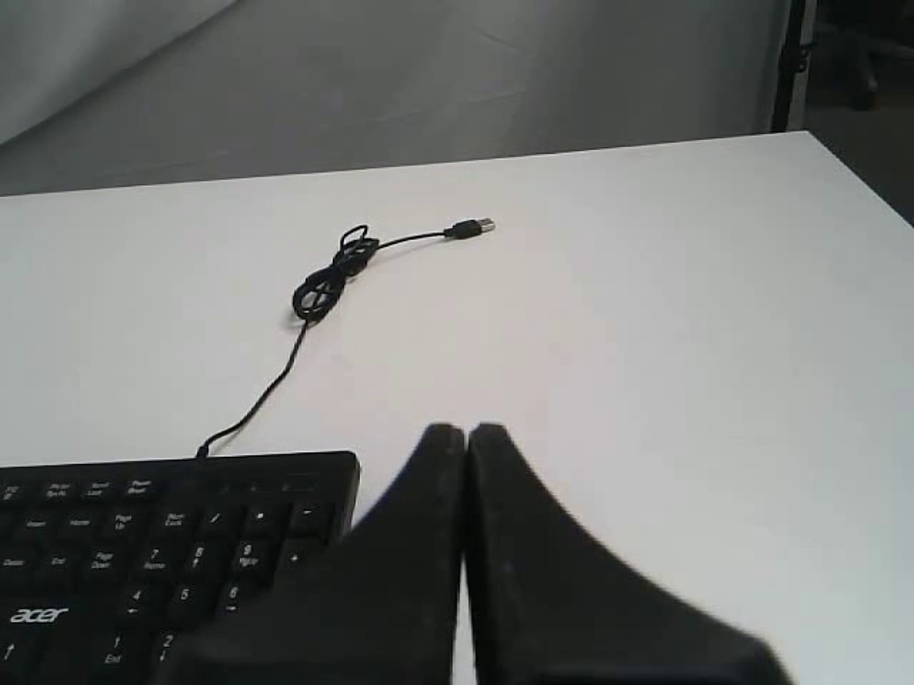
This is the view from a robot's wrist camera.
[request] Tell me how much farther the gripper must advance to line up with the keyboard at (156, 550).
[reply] Around 5.3 inches.
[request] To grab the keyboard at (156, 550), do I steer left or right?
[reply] Left.
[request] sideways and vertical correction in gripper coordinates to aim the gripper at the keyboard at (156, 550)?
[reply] 4.7 inches left, then 4.5 inches down.
